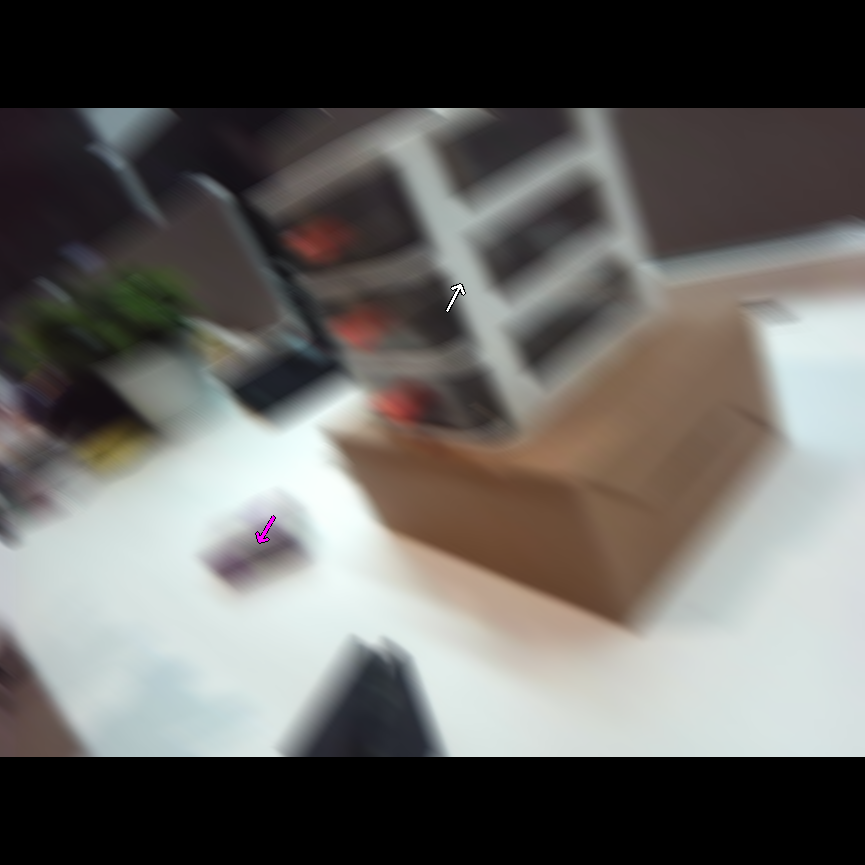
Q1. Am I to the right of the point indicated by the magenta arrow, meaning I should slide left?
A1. yes

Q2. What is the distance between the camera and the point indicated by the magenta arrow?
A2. Maybe 19.4 inches.

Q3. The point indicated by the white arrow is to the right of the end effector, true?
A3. yes

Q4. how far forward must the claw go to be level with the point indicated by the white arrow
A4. Roughly 8.9 inches.

